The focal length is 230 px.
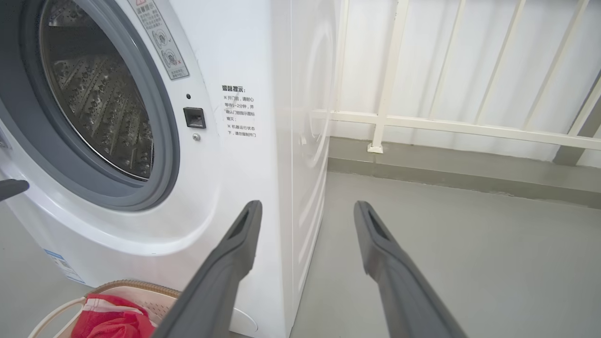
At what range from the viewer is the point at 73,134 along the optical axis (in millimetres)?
411

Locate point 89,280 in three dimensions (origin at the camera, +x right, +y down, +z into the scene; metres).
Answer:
(-0.484, 0.256, 0.508)

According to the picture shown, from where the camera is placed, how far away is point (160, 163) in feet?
0.946

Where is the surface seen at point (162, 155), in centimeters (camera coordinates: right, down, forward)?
(-16.9, -1.6, 28.1)

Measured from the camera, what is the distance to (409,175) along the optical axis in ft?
3.248

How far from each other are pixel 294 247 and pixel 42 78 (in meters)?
0.498

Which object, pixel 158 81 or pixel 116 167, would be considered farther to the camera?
pixel 116 167

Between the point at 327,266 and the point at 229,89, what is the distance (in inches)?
21.60

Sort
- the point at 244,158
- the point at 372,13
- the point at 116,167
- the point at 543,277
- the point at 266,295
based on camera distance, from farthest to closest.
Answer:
the point at 372,13, the point at 543,277, the point at 116,167, the point at 266,295, the point at 244,158

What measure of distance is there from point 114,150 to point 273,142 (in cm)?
50.9

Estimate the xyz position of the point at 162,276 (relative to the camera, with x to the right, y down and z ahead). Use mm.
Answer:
(-242, 190, 400)

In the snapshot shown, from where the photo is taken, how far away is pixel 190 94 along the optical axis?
0.235 meters

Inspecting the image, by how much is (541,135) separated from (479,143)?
8.58 inches

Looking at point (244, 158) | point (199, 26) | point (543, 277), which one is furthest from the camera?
point (543, 277)

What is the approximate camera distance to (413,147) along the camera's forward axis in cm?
113.4

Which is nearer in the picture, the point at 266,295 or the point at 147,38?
the point at 147,38

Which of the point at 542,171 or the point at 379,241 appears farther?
the point at 542,171

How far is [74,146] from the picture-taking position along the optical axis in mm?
405

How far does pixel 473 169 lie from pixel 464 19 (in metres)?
0.589

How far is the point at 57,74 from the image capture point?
38.9 cm

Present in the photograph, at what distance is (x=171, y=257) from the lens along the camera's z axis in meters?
0.360

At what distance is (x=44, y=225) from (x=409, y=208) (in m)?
0.992

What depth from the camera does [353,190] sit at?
91.6 cm
